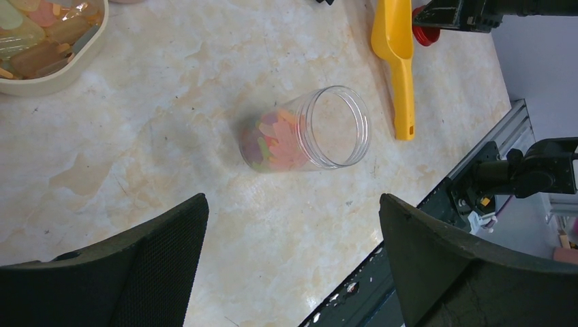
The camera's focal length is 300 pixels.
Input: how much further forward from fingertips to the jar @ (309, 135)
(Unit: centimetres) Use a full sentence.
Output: Along the gripper's pointing direction, the jar @ (309, 135) lies ahead of the fingertips by 6.4 cm.
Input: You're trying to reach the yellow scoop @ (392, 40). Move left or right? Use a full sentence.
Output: Aligning the TCP with the yellow scoop @ (392, 40) requires a shift to the right.
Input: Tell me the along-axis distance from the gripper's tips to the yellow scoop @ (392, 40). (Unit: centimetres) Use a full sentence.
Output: The approach-axis offset between the TCP and the yellow scoop @ (392, 40) is 30.1 cm.
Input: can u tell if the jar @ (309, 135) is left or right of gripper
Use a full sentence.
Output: Aligning the TCP with the jar @ (309, 135) requires a shift to the right.
